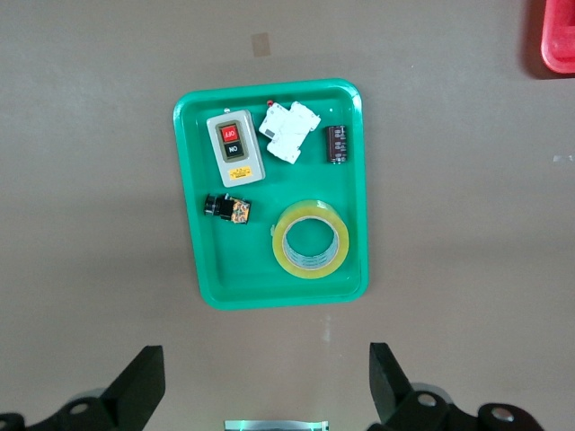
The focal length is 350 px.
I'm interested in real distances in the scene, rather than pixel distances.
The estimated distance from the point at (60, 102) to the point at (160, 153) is 161 millimeters.
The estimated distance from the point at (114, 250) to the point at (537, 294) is 698 millimeters.
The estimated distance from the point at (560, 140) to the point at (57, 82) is 741 millimeters.
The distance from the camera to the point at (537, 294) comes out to 570 millimeters.
